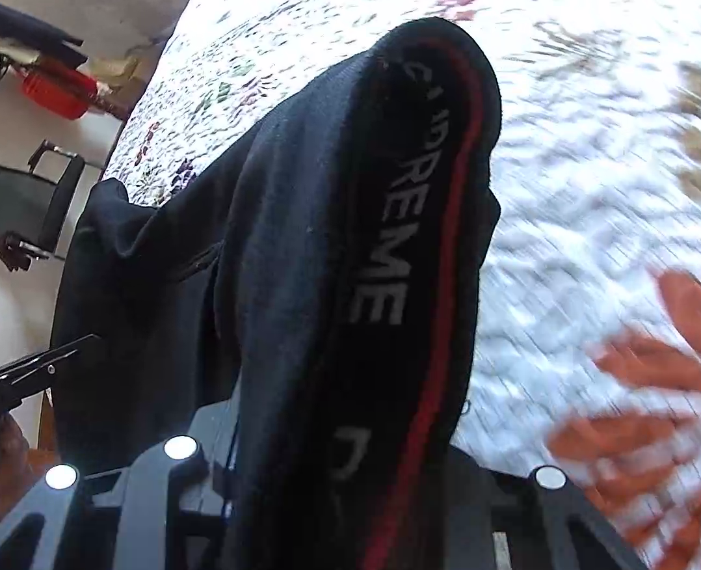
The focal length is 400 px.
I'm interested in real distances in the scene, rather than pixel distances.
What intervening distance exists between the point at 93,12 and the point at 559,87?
2960 millimetres

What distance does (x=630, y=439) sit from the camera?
14.1 cm

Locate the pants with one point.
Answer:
(148,292)

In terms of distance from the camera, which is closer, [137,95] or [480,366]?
[480,366]

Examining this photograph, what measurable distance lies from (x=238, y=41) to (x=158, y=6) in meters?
2.269

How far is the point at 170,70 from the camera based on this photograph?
77.1 cm

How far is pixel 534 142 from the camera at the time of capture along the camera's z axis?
21.2 centimetres

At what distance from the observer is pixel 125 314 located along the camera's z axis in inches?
8.74

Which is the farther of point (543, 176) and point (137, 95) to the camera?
point (137, 95)

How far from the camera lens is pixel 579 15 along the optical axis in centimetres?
20.7

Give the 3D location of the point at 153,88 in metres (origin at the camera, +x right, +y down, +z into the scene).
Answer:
(-0.466, -0.477, 0.796)

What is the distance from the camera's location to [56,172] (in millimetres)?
1802

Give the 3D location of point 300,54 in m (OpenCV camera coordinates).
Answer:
(-0.054, -0.280, 0.428)

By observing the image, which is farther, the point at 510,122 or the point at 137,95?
the point at 137,95

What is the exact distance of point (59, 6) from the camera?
5.167 feet

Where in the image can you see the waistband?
(408, 213)

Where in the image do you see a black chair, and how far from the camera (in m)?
[23,200], 1.629 m

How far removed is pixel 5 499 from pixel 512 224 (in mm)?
394

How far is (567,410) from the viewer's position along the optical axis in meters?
0.165

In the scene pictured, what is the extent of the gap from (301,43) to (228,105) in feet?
0.440
